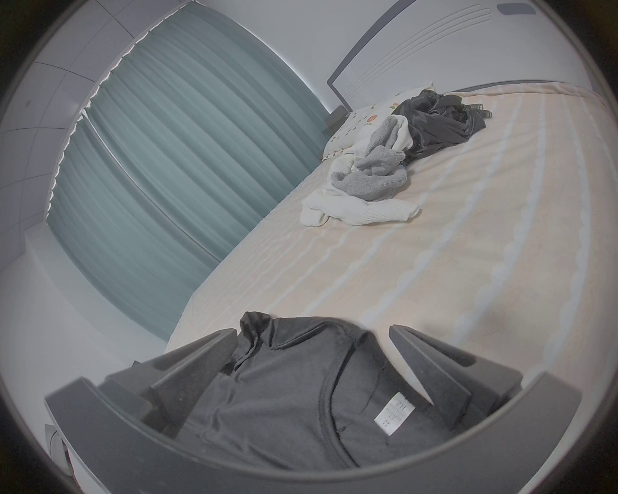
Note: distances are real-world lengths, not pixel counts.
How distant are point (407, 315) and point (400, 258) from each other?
7.6cm

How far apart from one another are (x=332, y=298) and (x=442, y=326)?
140mm

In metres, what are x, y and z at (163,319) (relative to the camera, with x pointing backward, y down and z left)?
(-1.581, 0.919, 1.830)

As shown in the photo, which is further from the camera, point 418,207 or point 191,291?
point 191,291

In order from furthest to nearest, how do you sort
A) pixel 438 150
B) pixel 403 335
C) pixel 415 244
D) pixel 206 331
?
1. pixel 206 331
2. pixel 438 150
3. pixel 415 244
4. pixel 403 335

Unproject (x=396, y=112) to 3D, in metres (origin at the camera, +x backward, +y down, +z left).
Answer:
(-0.300, -0.321, -0.209)

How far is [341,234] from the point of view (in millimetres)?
322

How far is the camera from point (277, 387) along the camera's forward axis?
0.170 metres

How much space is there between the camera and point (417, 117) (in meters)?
0.245

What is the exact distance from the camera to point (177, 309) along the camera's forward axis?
5.199ft

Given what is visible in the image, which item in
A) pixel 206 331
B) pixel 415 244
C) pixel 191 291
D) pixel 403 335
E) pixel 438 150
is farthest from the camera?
pixel 191 291

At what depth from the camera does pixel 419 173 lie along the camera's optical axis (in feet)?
0.899

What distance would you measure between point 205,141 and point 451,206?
5.372ft

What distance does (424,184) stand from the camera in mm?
247

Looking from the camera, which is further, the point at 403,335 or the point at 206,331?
the point at 206,331

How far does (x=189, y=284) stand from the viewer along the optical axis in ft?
4.987

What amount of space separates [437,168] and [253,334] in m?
0.440

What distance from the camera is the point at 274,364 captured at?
20.0 cm

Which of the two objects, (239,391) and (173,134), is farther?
(173,134)

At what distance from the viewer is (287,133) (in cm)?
128.3

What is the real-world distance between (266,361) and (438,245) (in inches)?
10.95

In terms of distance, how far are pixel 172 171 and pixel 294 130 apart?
3.735 ft

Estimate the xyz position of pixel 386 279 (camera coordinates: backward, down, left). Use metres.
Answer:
(-0.187, 0.040, -0.094)
